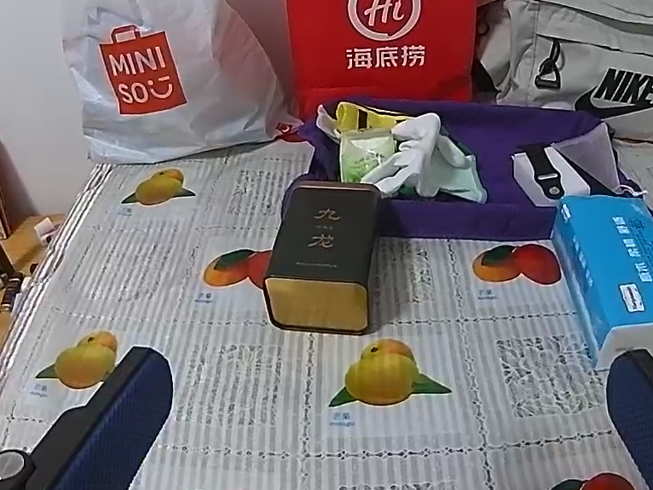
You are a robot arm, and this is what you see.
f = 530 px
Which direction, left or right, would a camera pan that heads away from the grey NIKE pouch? left
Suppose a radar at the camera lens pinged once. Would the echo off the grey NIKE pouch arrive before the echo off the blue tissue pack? no
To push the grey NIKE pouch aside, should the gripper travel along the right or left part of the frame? right
